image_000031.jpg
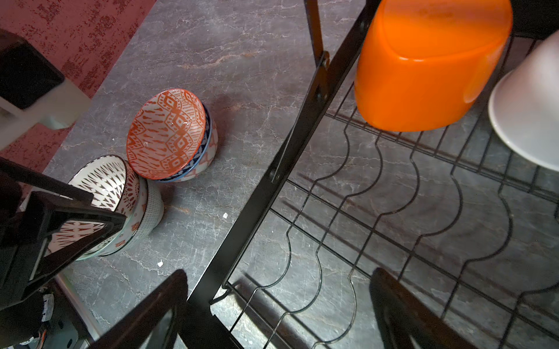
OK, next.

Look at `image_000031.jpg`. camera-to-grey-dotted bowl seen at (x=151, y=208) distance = 256 mm
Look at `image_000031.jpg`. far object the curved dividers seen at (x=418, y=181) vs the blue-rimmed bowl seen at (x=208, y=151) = the blue-rimmed bowl
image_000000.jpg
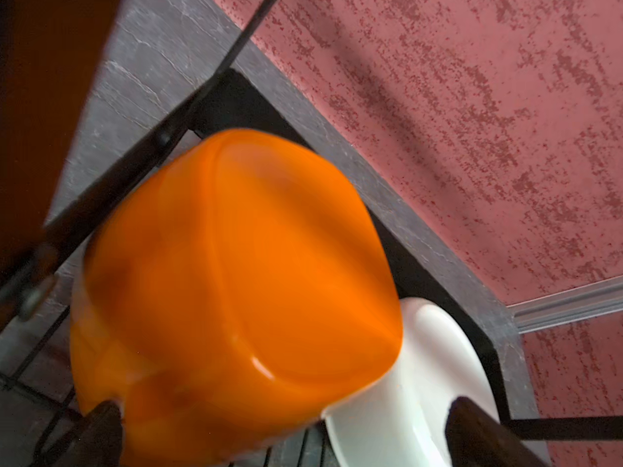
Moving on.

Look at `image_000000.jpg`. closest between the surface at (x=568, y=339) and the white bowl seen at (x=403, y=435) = the white bowl seen at (x=403, y=435)
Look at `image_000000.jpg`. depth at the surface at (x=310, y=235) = 112 mm
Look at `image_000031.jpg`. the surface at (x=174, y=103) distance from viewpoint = 279 mm
